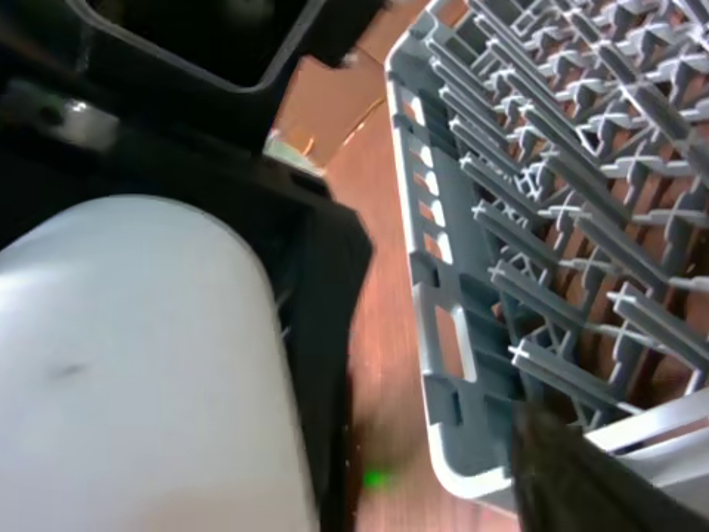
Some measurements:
the grey rack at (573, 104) horizontal offset from tool tip:
7.4 inches right
the grey rack forward distance from tips along the gripper's axis:
13.4 inches
